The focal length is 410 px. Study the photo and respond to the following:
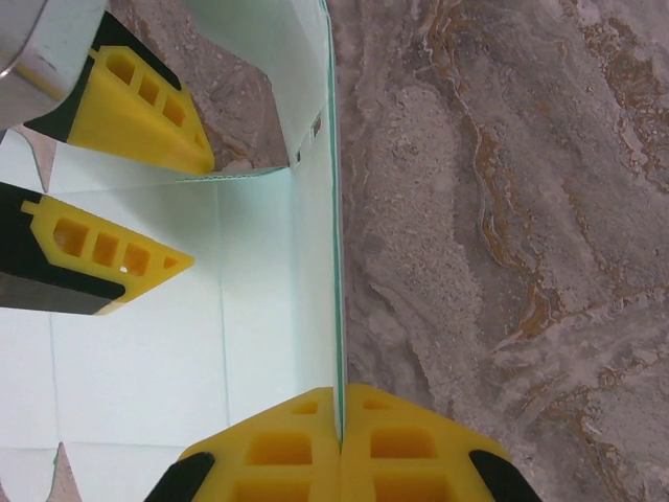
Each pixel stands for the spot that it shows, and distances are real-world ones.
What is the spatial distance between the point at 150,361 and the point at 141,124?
13.6 cm

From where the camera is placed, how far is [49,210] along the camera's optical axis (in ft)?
0.404

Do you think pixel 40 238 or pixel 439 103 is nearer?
pixel 40 238

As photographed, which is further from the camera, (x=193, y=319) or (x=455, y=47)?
(x=455, y=47)

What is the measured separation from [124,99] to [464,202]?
0.183 metres

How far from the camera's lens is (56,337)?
0.235m

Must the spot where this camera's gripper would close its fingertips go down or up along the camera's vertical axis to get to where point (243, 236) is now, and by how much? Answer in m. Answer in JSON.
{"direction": "up", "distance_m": 0.044}

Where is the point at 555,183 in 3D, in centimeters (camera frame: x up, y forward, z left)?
(4.0, 23.8, -12.9)

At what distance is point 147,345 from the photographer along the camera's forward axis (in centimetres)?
23.2

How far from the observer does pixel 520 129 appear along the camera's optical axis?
9.59 inches

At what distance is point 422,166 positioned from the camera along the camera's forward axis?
0.815 ft

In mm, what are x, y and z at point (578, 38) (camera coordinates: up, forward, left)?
(129, 244, -147)

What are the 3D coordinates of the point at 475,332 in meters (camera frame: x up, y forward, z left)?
(-0.047, 0.235, -0.080)

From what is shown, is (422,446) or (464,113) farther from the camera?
(464,113)

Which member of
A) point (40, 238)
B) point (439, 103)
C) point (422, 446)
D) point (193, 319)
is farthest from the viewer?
point (439, 103)

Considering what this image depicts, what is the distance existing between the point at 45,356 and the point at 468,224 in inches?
10.20

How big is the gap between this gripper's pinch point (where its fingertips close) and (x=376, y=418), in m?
0.020

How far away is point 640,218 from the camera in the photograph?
0.756 feet

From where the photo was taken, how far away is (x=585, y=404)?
0.225 metres

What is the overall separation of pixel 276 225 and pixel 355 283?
6.0cm

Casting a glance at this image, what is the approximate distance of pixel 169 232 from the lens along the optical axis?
23.6 centimetres

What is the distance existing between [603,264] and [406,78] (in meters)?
0.160

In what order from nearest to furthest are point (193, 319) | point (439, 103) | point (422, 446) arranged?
point (422, 446) < point (193, 319) < point (439, 103)

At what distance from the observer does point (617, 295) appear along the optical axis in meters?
0.228

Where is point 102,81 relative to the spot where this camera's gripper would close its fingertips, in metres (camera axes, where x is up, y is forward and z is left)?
(0.095, 0.048, 0.083)

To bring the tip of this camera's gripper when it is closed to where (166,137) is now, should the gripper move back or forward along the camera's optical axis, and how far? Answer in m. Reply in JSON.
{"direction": "forward", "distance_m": 0.074}

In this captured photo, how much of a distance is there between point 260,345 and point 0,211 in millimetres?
138
